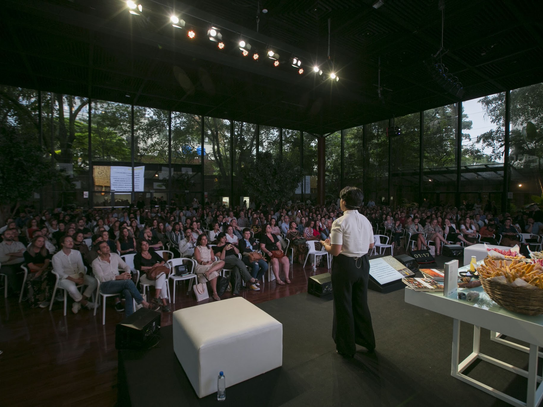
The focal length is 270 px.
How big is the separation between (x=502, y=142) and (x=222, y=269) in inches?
455

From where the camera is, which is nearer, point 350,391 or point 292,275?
point 350,391

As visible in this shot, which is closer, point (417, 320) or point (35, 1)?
point (417, 320)

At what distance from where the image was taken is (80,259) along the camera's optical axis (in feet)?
13.4

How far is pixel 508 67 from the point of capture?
8320mm

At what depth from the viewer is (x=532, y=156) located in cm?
988

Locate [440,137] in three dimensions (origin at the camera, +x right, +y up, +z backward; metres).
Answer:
(7.42, 2.89, -12.06)

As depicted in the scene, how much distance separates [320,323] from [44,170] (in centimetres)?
747

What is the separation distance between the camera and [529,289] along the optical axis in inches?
62.9

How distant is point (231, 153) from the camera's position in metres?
13.2

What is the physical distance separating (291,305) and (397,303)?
4.58 feet

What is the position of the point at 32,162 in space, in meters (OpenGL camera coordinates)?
(-5.61, 0.96, -6.45)

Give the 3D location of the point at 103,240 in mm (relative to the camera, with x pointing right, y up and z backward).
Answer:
(-2687, -597, -4377)

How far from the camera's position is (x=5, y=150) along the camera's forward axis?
6054 mm

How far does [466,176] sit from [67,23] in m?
13.6

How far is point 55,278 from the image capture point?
13.6 ft

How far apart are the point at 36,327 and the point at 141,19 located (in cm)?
535

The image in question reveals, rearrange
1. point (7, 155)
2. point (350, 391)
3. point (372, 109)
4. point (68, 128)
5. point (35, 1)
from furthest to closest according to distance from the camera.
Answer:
point (372, 109) → point (68, 128) → point (7, 155) → point (35, 1) → point (350, 391)

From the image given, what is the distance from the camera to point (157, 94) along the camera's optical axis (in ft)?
33.1

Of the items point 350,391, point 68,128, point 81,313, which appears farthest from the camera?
point 68,128

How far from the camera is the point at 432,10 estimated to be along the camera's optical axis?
18.2 feet

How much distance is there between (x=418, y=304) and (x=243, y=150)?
473 inches
